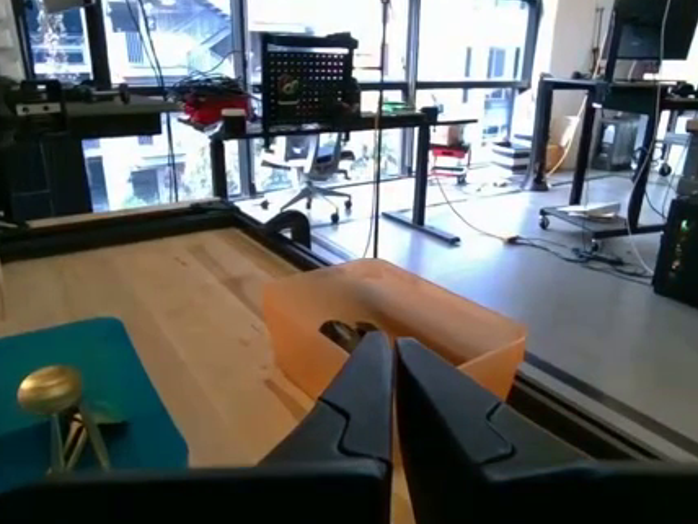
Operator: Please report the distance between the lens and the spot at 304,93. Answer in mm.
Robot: 2448
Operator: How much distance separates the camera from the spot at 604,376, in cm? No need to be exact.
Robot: 199
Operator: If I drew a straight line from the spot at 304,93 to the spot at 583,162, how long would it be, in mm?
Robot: 2360
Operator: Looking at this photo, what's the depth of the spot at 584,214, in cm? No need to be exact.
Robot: 356
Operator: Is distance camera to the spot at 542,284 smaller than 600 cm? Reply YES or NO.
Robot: YES
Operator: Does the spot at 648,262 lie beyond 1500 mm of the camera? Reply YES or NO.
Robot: YES
